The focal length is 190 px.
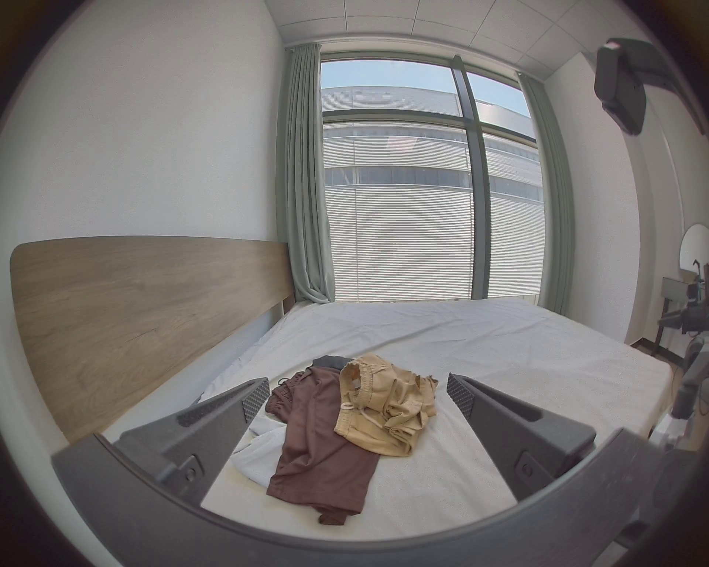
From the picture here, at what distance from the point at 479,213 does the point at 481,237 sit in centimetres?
21.5

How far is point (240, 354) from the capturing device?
2.523 feet

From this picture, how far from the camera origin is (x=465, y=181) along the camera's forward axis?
1445 mm

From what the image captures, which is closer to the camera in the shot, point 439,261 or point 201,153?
point 201,153

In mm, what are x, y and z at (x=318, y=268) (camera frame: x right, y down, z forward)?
(-265, -111, 1437)

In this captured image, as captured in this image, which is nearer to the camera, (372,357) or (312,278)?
(372,357)

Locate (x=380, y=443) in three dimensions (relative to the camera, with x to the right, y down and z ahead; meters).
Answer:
(0.058, 0.350, 0.335)

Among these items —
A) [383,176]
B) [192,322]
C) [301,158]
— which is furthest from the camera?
[383,176]

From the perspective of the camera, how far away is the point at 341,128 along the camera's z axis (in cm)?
141.0

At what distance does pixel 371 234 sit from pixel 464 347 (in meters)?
1.10

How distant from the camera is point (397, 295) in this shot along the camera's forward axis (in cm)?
161.9

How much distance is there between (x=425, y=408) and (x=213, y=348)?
0.74 meters

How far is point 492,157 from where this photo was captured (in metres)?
1.31

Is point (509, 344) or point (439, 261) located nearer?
point (509, 344)

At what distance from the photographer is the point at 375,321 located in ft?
3.56

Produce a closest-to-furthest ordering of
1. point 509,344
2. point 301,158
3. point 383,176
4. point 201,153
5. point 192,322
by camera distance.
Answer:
point 192,322 < point 201,153 < point 509,344 < point 301,158 < point 383,176

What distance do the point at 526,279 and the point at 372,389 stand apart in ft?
6.46

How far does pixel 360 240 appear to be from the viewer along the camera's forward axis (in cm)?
153.9

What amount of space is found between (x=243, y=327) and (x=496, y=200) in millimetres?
2091

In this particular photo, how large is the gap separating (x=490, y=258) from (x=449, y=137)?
1181 mm

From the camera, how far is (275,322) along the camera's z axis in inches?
48.25

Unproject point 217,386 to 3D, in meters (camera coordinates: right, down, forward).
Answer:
(-0.448, 0.341, 0.498)

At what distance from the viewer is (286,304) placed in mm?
1455
